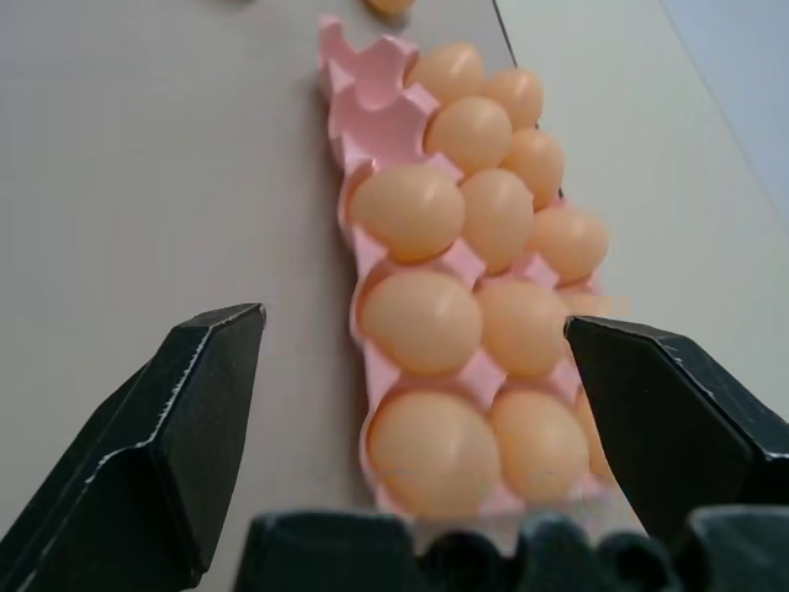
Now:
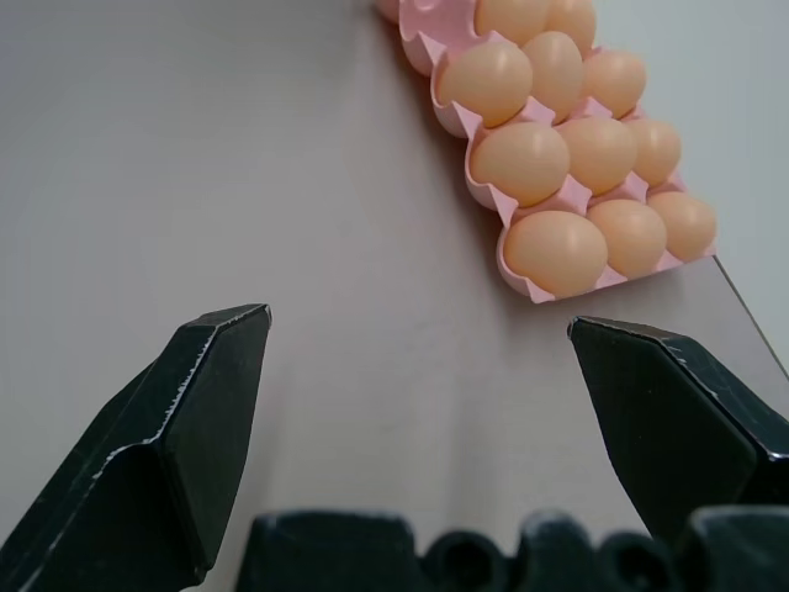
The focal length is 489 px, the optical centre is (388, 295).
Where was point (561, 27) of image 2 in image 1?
[519, 168]
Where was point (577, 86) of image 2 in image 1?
[521, 240]
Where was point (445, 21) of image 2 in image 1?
[386, 128]
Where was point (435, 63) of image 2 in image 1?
[349, 173]
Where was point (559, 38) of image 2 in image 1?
[509, 181]
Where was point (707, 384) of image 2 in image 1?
on the gripper
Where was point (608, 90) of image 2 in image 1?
[560, 251]
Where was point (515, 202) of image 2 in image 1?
[396, 375]
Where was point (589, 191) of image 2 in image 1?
[503, 376]
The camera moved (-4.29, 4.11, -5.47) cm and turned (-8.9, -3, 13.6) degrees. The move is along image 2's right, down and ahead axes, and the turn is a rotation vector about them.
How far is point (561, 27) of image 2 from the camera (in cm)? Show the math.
Same point in image 1: (519, 168)
Lens distortion: small
Corrected for the turn = (519, 168) rotated by (8.9, 3, -13.6) degrees = (510, 48)
Shift in x = 510 − 561 = -51 px
Pixels from centre = 510 − 388 = 122 px
Depth = (focal length × move right − pixels from centre × move ahead) / shift = (489 × (-4.29) − 122 × (-5.47)) / (-51) = (-2097.81 − (-667.34)) / (-51) = -1430.47 / (-51) = 28.0 cm
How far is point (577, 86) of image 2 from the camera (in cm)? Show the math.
Same point in image 1: (521, 240)
Lens distortion: small
Corrected for the turn = (521, 240) rotated by (8.9, 3, -13.6) degrees = (527, 125)
Shift in x = 527 − 577 = -50 px
Pixels from centre = 527 − 388 = 139 px
Depth = (focal length × move right − pixels from centre × move ahead) / shift = (489 × (-4.29) − 139 × (-5.47)) / (-50) = (-2097.81 − (-760.33)) / (-50) = -1337.48 / (-50) = 26.7 cm
